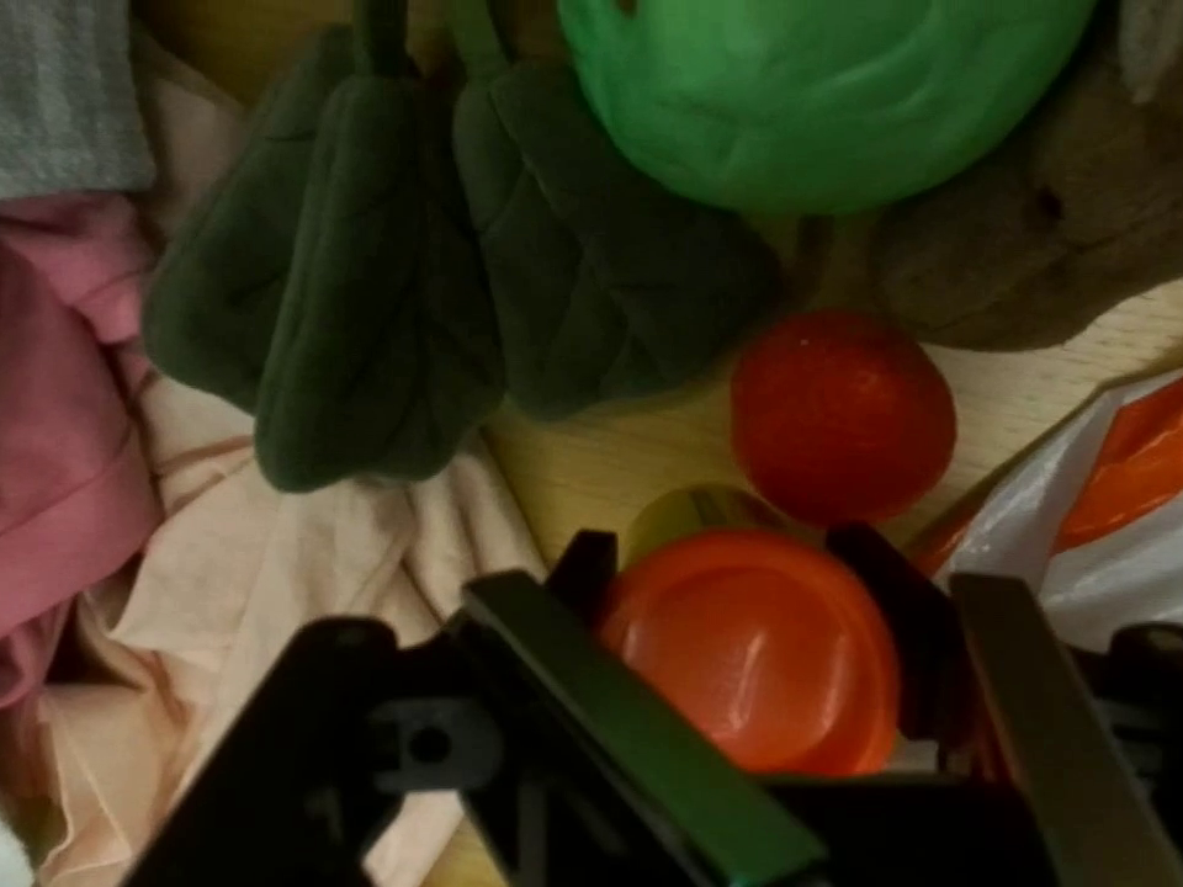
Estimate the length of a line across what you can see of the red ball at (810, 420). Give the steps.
Real size ≈ 4.4 cm
Edge pixels: (731, 428), (954, 406)
Size in the image = √((954 − 731)² + (428 − 406)²) = 224 px
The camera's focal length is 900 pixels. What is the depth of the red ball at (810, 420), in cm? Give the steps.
Distance = focal length × real size / size in the image = 900 × 4.4 / 224 = 17.7 cm
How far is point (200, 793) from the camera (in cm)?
8.6
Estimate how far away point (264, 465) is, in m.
0.163
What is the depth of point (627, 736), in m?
0.089
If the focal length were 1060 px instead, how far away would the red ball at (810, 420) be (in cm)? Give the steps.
Distance = focal length × real size / size in the image = 1060 × 4.4 / 224 = 20.8 cm
